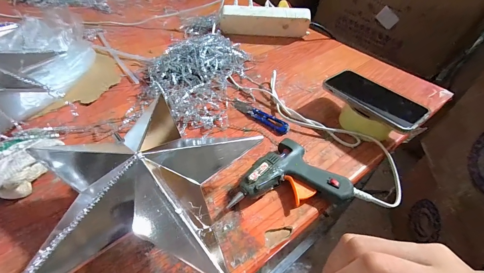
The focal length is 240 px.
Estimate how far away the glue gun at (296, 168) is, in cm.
32.2
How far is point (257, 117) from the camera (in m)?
0.413
